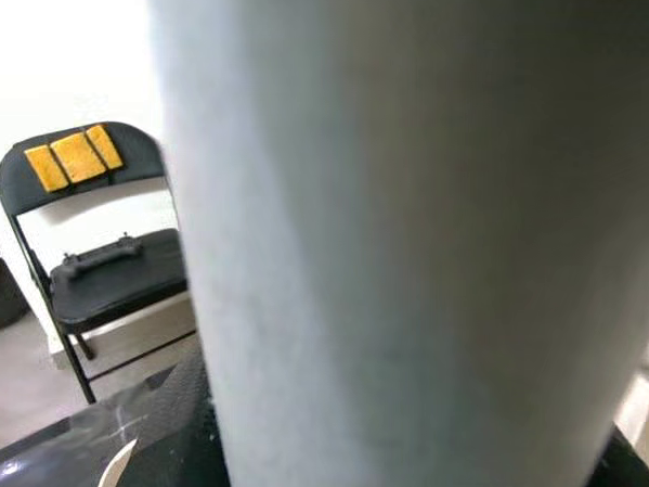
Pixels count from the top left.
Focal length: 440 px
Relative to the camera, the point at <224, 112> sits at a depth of 0.049m.
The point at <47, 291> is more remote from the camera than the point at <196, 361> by 0.901m.
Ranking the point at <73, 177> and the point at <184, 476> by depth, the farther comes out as the point at <73, 177>.
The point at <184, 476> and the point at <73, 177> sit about 1.060m from each other.
